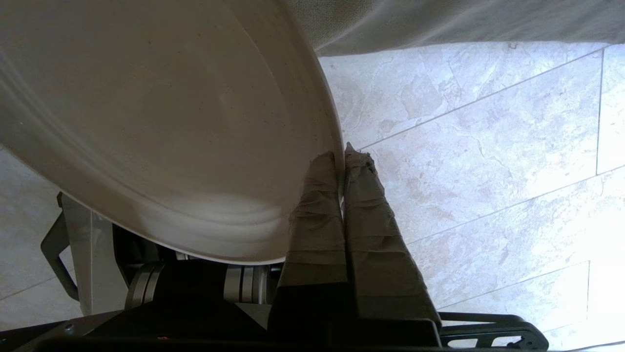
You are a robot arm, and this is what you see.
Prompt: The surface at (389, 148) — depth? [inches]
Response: 27.9 inches.

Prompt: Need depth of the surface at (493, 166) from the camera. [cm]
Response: 74.8 centimeters.

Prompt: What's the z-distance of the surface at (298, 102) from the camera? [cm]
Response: 13.4 centimeters.

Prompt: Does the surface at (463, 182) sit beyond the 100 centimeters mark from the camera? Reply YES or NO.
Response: NO.

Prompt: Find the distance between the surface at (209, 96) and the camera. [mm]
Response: 158 millimeters.

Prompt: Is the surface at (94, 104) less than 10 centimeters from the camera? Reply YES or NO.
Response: NO.

